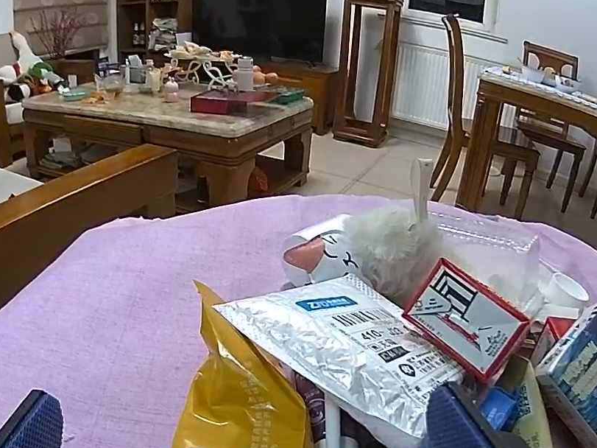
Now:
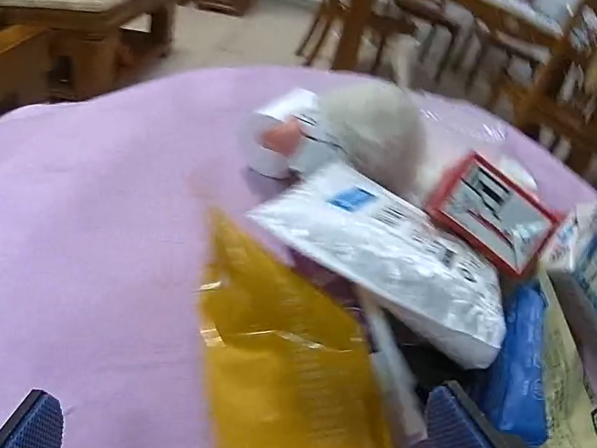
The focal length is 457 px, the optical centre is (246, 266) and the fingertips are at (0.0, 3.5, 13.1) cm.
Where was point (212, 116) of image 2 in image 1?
[269, 238]
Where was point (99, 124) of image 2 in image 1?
[170, 237]
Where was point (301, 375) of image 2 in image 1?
[251, 445]
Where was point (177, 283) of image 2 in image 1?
[187, 369]
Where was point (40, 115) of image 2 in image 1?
[127, 226]
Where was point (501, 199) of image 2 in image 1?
[468, 301]
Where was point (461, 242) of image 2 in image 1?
[429, 345]
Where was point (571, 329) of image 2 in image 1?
[553, 435]
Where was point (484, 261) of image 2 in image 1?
[446, 361]
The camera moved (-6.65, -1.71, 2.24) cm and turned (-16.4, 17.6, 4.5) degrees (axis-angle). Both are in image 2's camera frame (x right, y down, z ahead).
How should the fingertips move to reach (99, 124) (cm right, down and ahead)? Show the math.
Same point in image 1: (170, 237)
Lens distortion: too large to triangulate
Depth by eye ≈ 26.9 cm
Right of the camera ≈ -9.3 cm
Down from the camera ≈ -9.0 cm
From the fingertips = (right, down, depth) - fingertips = (-9.3, -9.0, 26.9) - (0.0, 3.5, 13.1) = (-9.3, -12.5, 13.8) cm
Between the fingers? no
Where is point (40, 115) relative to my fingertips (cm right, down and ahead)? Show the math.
Same point in image 1: (127, 226)
Lens distortion: too large to triangulate
Depth by eye ≈ 26.8 cm
Right of the camera ≈ -13.6 cm
Down from the camera ≈ -10.0 cm
From the fingertips = (right, down, depth) - fingertips = (-13.6, -10.0, 26.8) - (0.0, 3.5, 13.1) = (-13.6, -13.5, 13.7) cm
Between the fingers? no
